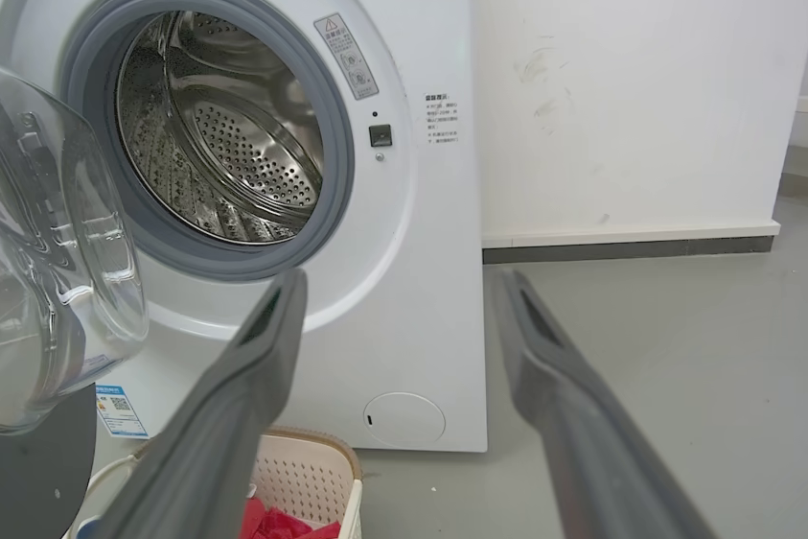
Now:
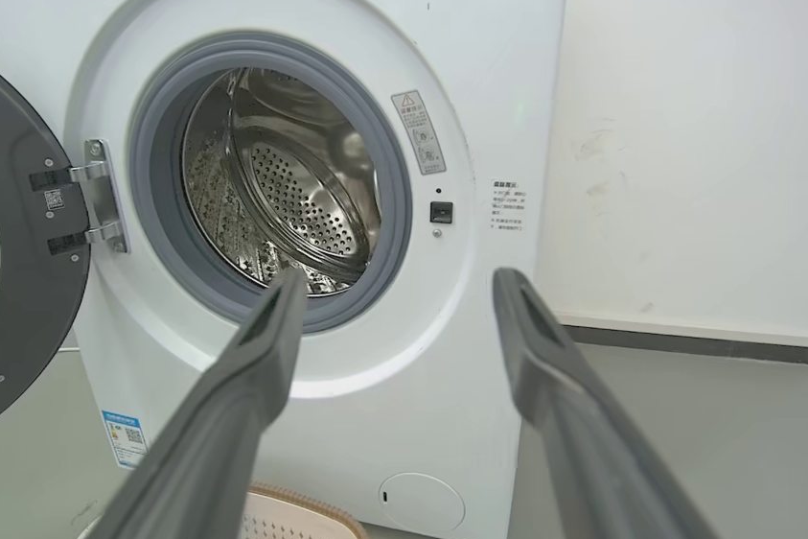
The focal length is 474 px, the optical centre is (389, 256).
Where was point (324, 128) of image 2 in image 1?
[264, 77]
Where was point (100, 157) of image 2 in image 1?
[32, 128]
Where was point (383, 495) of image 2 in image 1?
[368, 418]
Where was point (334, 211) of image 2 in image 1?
[288, 163]
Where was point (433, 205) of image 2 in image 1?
[372, 130]
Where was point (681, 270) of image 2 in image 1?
[632, 179]
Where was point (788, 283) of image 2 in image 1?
[732, 178]
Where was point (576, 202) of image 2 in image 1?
[525, 125]
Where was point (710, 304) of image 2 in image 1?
[662, 208]
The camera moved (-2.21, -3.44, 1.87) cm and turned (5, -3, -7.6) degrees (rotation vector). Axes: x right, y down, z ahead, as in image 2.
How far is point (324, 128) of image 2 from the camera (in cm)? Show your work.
In image 1: (264, 77)
Lens distortion: small
Corrected for the turn = (264, 77) rotated by (-5, 3, 7.6) degrees = (314, 112)
Parallax in y = 112 - 128 = -16 px
Pixels from centre = 112 - 256 = -144 px
Depth = (focal length · move down - pixels from centre · move ahead) / parallax = (474 · (-3.44) - (-144) · 1.87) / (-16) = (-1630.56 - (-269.28)) / (-16) = -1361.28 / (-16) = 85.1 cm
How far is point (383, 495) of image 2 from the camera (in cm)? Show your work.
In image 1: (368, 418)
Lens distortion: small
Corrected for the turn = (368, 418) rotated by (-5, 3, 7.6) degrees = (368, 462)
Parallax in y = 462 - 495 = -33 px
Pixels from centre = 462 - 256 = 206 px
Depth = (focal length · move down - pixels from centre · move ahead) / parallax = (474 · (-3.44) - 206 · 1.87) / (-33) = (-1630.56 - 385.22) / (-33) = -2015.78 / (-33) = 61.1 cm
